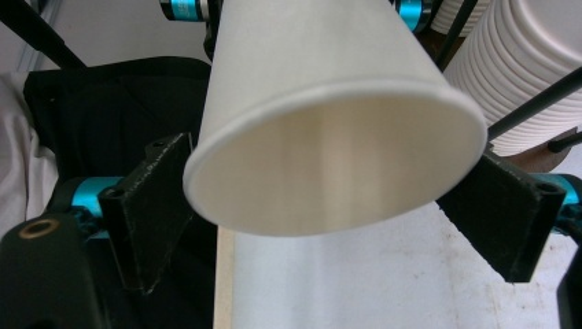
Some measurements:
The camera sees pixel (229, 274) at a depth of 204 millimeters.
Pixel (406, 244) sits 197 millimeters from the camera.
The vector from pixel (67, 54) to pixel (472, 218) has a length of 668 millimeters.
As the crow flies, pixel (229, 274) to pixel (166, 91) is 273 millimeters.
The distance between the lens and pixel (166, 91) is 383 millimeters.
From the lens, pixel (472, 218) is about 84 millimeters away.
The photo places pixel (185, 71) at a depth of 470 millimeters.
